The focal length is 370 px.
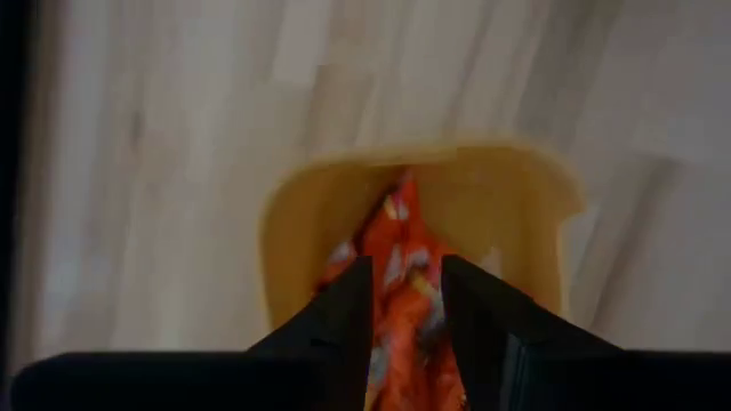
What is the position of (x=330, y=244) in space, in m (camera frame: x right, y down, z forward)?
(-0.015, 0.015, 0.151)

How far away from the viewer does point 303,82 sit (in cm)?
17.0

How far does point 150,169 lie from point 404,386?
163 mm

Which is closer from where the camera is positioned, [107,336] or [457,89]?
[457,89]

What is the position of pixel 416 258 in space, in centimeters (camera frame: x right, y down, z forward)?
(1.8, 1.8, 13.6)

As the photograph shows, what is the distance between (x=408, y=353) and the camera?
0.132 meters

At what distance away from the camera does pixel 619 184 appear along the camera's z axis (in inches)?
6.01

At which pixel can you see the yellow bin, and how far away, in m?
[299,217], 0.136 m

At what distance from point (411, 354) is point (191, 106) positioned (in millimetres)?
154

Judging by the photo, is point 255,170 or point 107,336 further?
point 107,336

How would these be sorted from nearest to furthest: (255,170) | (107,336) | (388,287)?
(388,287), (255,170), (107,336)

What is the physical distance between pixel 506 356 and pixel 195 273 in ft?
0.573

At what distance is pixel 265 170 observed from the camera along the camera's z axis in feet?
0.589

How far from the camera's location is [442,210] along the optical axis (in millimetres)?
165

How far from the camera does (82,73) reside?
19.0 cm

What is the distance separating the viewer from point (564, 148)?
6.09 inches

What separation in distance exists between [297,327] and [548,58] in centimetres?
14.7

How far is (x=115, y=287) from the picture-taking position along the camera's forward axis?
0.675ft
